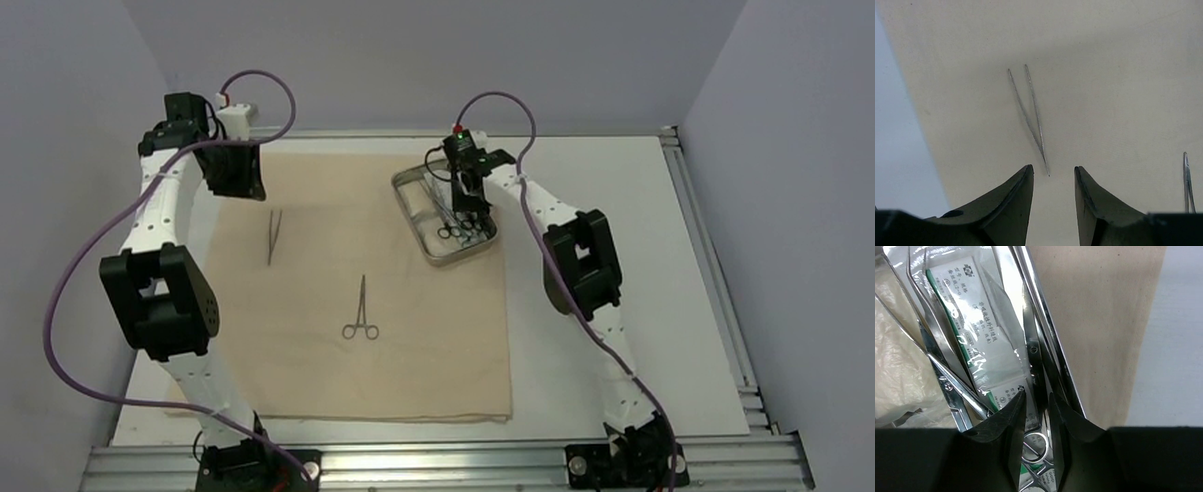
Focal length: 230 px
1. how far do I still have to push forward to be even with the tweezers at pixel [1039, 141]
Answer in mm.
105 millimeters
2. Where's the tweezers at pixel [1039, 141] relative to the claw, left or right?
left
